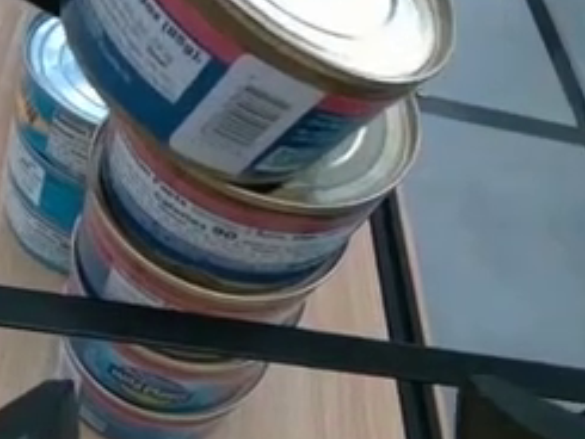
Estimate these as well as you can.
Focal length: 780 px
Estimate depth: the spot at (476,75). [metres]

2.293 m

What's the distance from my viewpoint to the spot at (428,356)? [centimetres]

21.6 cm

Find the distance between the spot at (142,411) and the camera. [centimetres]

27.2 cm

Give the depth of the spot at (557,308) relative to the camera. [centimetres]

180.7 cm

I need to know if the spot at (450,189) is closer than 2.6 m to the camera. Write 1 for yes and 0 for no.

1

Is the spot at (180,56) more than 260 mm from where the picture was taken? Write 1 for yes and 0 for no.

0

